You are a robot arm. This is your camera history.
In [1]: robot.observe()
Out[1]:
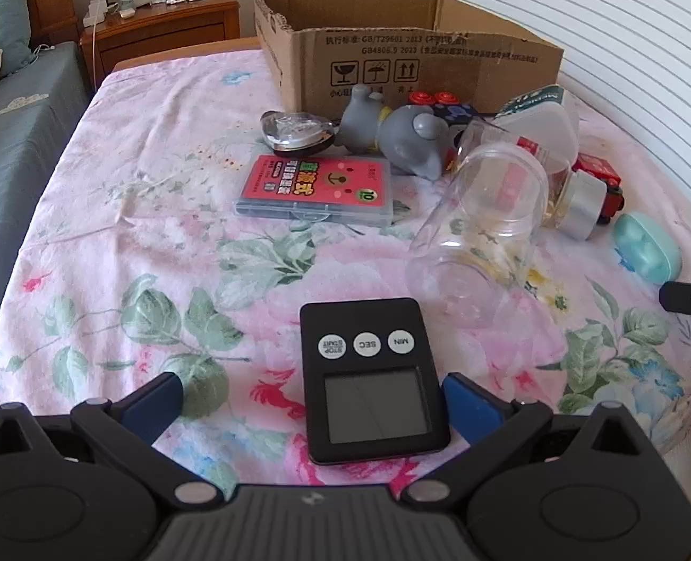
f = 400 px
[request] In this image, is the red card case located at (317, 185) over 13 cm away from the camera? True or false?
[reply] True.
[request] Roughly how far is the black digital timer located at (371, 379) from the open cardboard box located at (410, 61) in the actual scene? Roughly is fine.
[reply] 23 cm.
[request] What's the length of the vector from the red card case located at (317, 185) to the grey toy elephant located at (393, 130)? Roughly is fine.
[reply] 6 cm.
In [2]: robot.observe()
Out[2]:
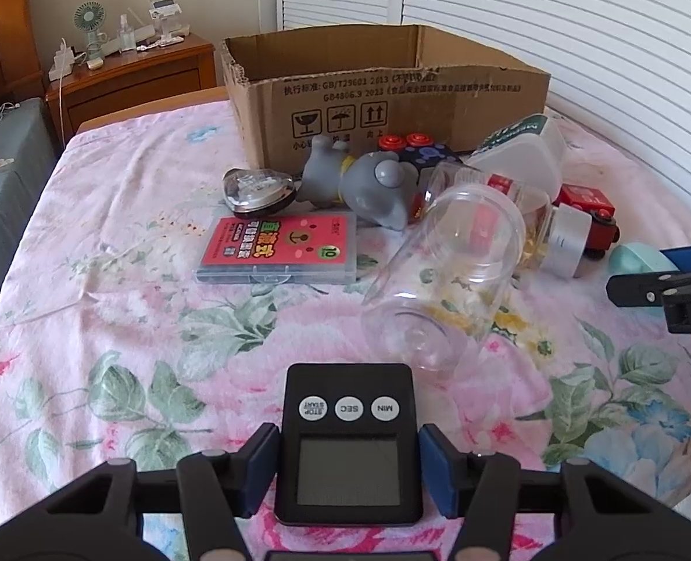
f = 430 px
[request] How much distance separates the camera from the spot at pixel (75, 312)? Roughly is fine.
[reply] 21 cm.
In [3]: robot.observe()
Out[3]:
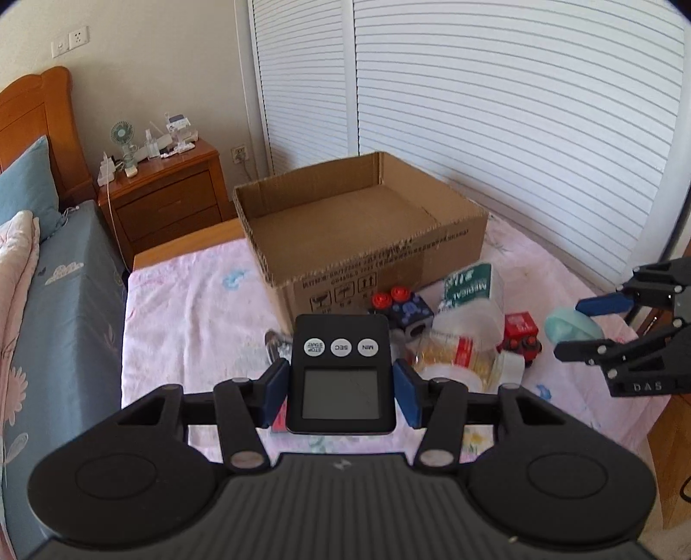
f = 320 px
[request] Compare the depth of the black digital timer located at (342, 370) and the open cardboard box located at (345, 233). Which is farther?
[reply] The open cardboard box.
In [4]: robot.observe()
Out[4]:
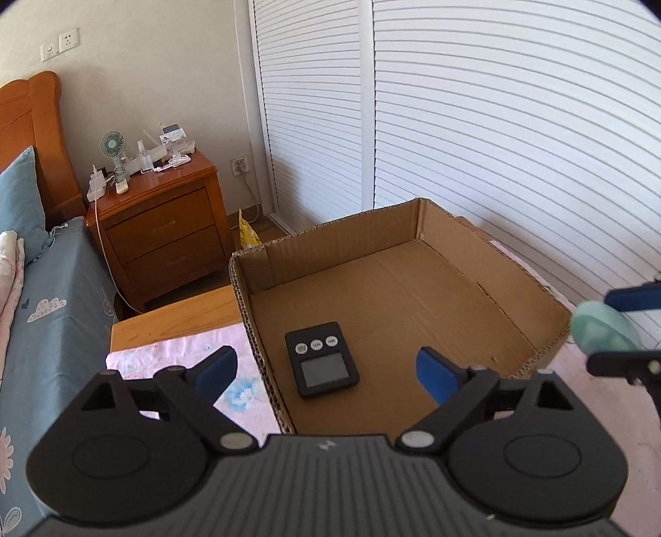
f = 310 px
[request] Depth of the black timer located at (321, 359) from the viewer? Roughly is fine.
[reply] 26 cm.
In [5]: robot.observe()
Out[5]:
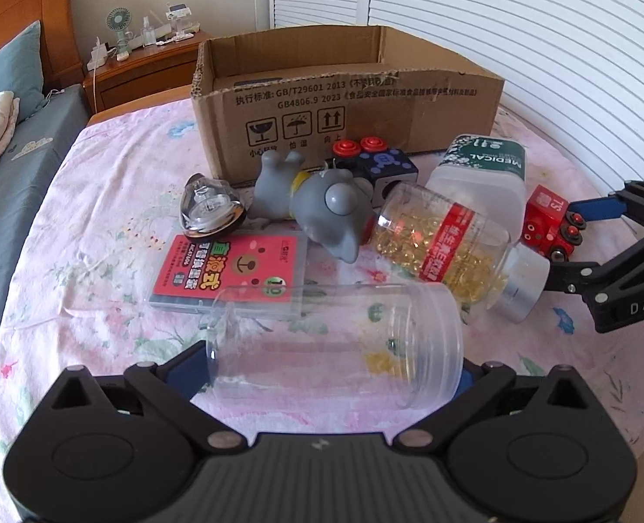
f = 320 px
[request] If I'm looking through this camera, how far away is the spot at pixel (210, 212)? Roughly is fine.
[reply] 18 cm.
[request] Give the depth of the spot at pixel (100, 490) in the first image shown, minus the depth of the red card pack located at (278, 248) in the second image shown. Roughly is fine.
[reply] -18 cm.
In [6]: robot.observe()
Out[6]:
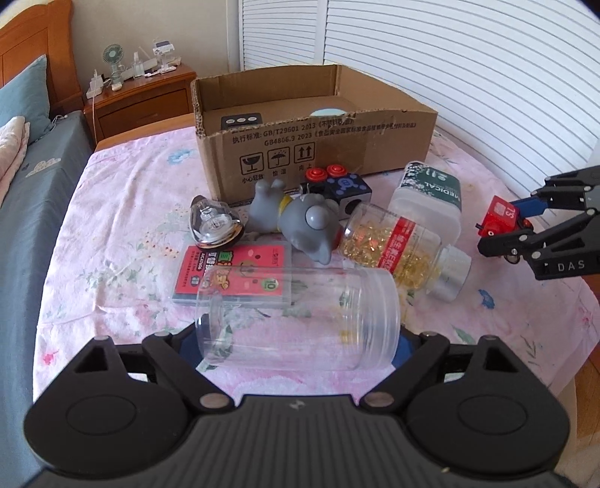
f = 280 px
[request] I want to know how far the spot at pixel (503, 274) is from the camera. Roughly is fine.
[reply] 21 cm.
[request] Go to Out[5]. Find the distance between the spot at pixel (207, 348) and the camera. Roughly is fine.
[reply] 12 cm.
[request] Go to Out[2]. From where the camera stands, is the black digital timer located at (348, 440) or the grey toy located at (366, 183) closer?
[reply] The black digital timer.
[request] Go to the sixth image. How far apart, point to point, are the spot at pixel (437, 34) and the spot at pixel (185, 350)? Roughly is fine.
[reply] 65 cm.
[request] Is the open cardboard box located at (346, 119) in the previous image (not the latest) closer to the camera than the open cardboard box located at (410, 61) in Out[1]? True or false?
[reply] True.
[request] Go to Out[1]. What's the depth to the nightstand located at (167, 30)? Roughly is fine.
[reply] 88 cm.
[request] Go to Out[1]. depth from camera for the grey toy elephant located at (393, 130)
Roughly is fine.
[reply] 22 cm.
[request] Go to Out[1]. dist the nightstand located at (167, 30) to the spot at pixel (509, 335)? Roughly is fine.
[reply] 117 cm.
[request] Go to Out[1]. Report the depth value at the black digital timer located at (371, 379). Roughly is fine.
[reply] 15 cm.
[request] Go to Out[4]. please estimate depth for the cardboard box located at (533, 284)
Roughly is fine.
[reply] 25 cm.
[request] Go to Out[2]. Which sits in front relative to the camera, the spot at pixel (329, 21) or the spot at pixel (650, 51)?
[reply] The spot at pixel (650, 51).
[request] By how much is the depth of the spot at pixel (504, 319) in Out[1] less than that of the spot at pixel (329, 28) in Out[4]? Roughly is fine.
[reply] 46 cm.
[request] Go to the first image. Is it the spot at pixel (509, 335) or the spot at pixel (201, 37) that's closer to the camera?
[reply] The spot at pixel (509, 335).
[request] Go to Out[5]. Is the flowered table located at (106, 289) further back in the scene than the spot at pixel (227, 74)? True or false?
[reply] False.
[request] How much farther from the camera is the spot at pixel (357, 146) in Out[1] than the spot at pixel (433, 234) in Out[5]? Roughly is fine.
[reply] 9 cm.
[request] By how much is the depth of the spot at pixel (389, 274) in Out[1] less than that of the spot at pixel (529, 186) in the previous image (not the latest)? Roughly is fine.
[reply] 5 cm.
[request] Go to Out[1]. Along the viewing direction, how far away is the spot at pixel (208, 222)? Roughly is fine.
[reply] 21 cm.
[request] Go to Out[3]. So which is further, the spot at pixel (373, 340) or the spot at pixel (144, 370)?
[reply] The spot at pixel (144, 370).
